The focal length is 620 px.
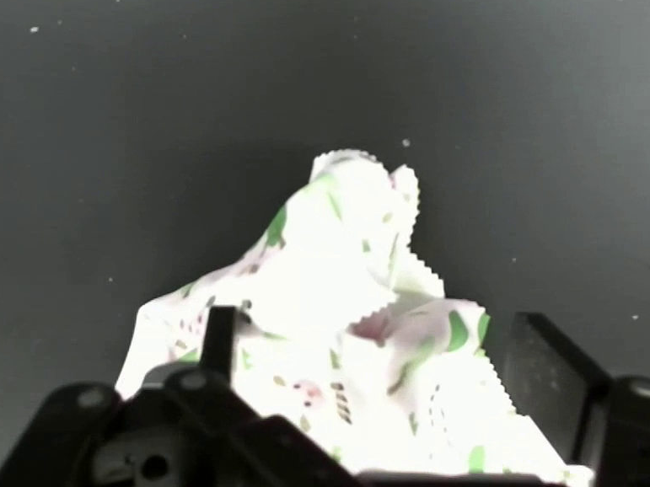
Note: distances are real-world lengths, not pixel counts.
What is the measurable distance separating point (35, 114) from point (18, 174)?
2.2 centimetres

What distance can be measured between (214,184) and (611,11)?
5.08 inches

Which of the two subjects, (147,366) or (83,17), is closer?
(83,17)

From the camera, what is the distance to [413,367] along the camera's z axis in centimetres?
18.3

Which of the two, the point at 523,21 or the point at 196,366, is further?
the point at 523,21

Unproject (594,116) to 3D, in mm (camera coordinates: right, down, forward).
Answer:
(82, -39, 201)

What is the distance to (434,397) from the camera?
18.9 centimetres

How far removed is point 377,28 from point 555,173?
7.3 centimetres

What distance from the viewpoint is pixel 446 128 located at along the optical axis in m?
0.201

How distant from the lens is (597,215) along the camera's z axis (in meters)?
0.212

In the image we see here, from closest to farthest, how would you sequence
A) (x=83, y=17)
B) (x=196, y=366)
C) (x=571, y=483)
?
(x=196, y=366)
(x=83, y=17)
(x=571, y=483)

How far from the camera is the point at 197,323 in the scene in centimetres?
18.1

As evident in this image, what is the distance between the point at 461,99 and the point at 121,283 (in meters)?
0.130

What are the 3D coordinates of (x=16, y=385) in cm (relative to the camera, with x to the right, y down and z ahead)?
(-12.1, 5.6, 22.9)

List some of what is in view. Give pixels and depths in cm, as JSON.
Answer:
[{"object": "cloth", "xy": [310, 366], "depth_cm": 16.4}]

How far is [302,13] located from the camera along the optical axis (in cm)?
18.8

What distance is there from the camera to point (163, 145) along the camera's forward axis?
0.200m

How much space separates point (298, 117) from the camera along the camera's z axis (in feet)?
0.651
